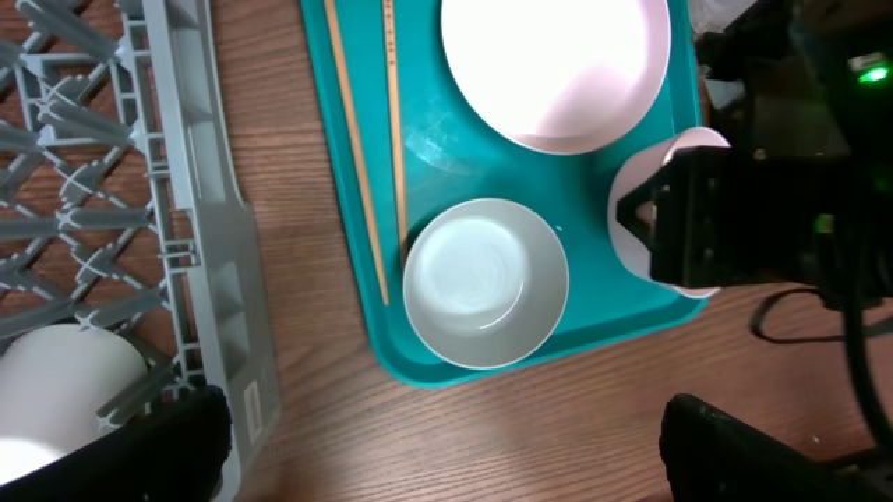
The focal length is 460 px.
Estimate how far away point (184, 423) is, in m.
0.079
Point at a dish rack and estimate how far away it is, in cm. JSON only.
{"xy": [129, 62], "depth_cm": 28.5}
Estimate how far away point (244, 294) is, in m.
0.284
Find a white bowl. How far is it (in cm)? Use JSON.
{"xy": [484, 276], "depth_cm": 36.0}
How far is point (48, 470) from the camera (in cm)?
6.0
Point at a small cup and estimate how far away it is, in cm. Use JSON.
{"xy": [621, 237], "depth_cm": 30.5}
